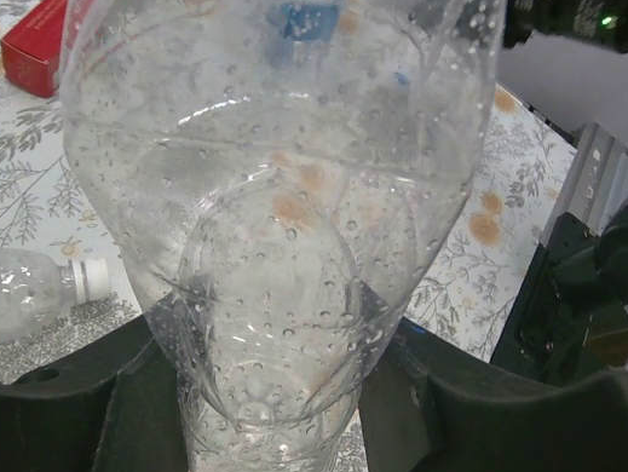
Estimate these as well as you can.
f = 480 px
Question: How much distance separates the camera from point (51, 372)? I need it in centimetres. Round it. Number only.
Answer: 7

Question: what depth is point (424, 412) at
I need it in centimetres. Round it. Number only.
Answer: 7

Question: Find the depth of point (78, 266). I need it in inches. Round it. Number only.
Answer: 12

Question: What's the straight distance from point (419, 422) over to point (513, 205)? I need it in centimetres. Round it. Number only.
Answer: 55

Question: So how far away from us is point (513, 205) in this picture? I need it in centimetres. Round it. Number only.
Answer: 57

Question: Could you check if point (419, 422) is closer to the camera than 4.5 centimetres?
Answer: no

